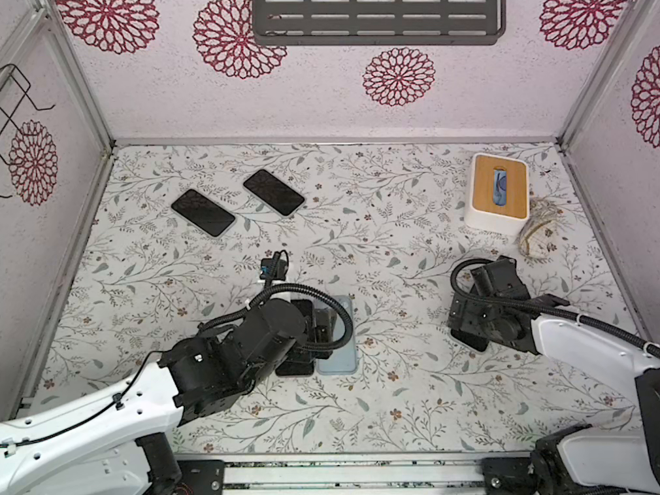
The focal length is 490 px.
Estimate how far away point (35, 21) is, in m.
0.926
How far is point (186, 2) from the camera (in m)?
0.989
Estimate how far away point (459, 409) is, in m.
0.837
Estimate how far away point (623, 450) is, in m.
0.541
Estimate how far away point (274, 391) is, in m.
0.857
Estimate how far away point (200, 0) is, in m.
0.987
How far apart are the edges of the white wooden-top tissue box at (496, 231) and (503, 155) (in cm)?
19.2
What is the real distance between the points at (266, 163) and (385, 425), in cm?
63.5
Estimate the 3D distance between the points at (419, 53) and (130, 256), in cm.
77.3
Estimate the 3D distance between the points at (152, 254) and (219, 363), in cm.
51.9
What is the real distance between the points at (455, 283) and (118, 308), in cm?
64.0
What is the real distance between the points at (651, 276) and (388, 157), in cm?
60.6
